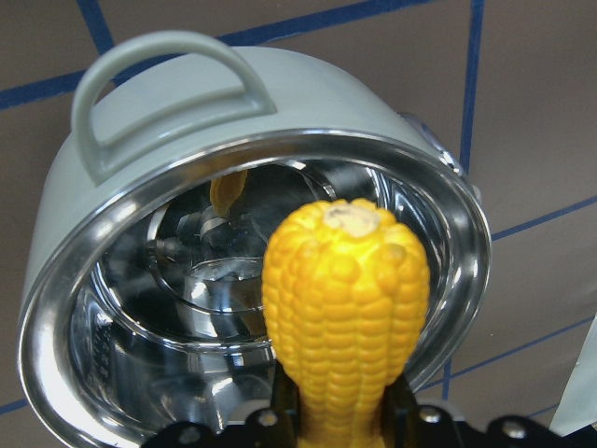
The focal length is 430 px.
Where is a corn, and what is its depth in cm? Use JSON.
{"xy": [347, 270], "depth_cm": 10.8}
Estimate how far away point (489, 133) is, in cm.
35.7
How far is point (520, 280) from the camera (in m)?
0.493
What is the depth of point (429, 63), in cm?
30.5
